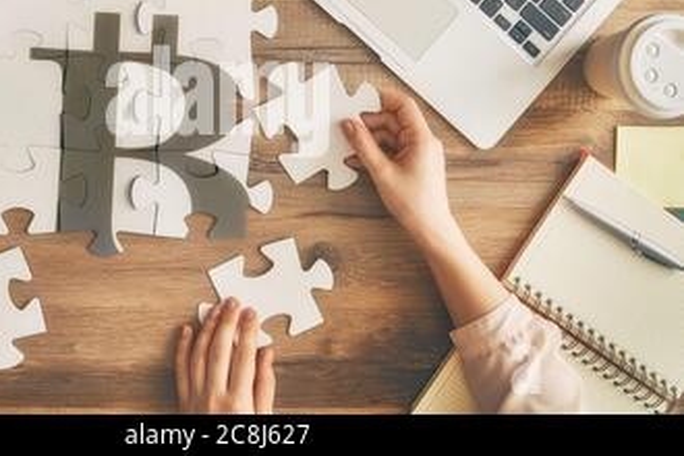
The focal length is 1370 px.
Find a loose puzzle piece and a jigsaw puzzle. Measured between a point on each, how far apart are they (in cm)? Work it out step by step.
Loose puzzle piece: pixel (274, 289), depth ≈ 133.6 cm
Jigsaw puzzle: pixel (112, 102), depth ≈ 132.9 cm
Offset across the image ≈ 23.9 cm
Depth offset = 133.6 - 132.9 = 0.7 cm
Total distance = √(offset across the image² + depth offset²) = √(23.9² + 0.7²) = 23.9 cm
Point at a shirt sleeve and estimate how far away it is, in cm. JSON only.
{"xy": [517, 363], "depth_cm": 130.8}
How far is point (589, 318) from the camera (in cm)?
135.3
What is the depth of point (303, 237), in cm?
134.4
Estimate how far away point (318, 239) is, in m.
1.35
